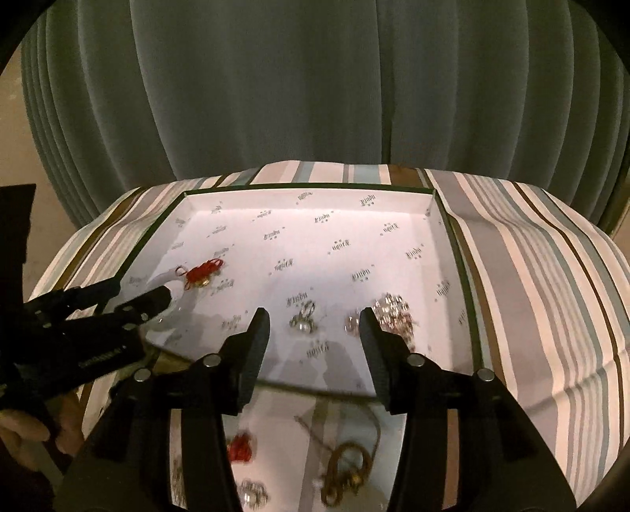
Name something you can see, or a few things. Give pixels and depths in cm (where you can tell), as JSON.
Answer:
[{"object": "pearl ring", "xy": [303, 321]}, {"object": "sparkly brooch", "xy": [393, 315], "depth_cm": 16.7}, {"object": "white shallow box", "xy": [315, 205], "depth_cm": 28.0}, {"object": "gold chain", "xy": [347, 468]}, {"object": "red knotted charm", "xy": [202, 271], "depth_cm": 21.8}]

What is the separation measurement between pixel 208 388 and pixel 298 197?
24.2cm

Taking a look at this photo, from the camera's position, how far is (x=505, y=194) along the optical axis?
0.312 metres

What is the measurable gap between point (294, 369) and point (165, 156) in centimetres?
79.2

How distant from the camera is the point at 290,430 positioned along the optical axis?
12.7 centimetres

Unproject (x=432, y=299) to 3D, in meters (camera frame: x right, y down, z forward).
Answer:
(0.098, 0.037, 0.184)

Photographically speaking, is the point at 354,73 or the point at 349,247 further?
the point at 354,73

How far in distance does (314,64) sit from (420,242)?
47.3 cm

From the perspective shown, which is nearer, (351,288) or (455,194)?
(351,288)

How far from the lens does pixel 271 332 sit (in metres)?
0.181

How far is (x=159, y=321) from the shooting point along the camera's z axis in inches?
7.62

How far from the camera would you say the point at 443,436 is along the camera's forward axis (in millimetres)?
43

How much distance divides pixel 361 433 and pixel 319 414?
3.1 cm

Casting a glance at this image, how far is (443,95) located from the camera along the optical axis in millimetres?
432

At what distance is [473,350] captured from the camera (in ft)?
0.403

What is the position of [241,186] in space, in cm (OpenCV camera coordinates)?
(-9.3, -8.6, 28.5)

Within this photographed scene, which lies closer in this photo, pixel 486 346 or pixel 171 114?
pixel 486 346

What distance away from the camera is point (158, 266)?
248 millimetres
